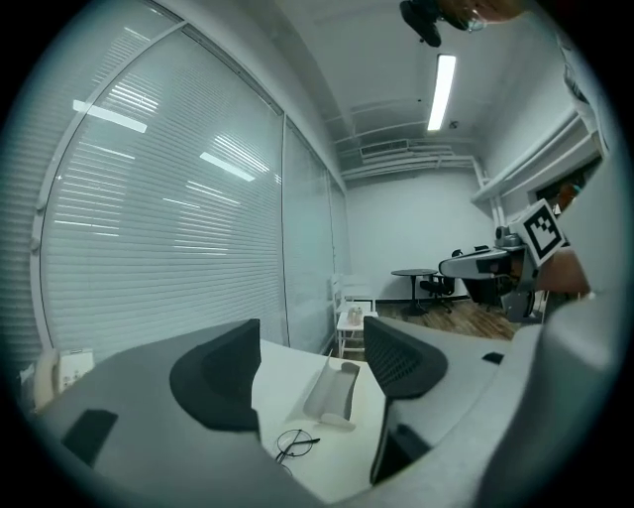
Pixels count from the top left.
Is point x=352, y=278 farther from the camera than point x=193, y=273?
Yes
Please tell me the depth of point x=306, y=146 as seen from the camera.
1.42 metres
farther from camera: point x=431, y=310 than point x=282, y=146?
Yes
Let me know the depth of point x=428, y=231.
2.41 metres
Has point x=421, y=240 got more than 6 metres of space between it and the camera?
No
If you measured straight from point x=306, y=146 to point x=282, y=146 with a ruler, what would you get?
0.54 metres
